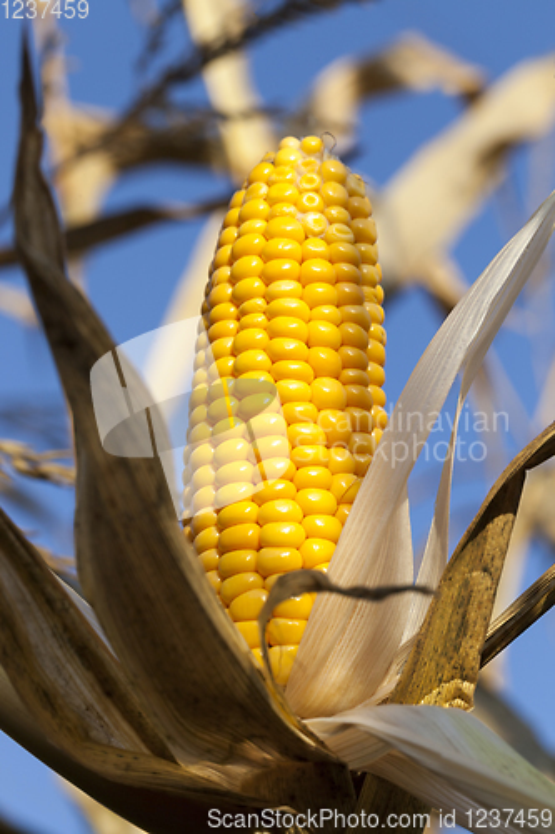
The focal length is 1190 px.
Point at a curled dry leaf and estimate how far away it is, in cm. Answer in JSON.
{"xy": [140, 532], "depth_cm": 30.0}
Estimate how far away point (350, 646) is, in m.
0.344
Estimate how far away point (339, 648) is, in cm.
34.3
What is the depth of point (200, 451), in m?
0.397
